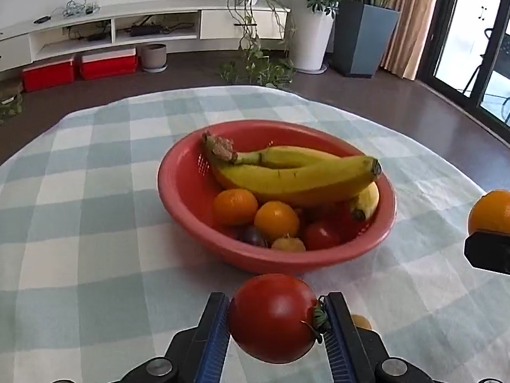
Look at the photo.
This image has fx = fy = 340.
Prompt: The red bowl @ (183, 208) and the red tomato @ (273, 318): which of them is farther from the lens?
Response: The red bowl

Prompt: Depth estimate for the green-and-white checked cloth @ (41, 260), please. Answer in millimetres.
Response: About 234 mm

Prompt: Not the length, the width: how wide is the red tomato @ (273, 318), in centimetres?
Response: About 2.8 cm

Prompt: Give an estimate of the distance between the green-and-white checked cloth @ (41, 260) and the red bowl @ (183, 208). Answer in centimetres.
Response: About 14.3 cm

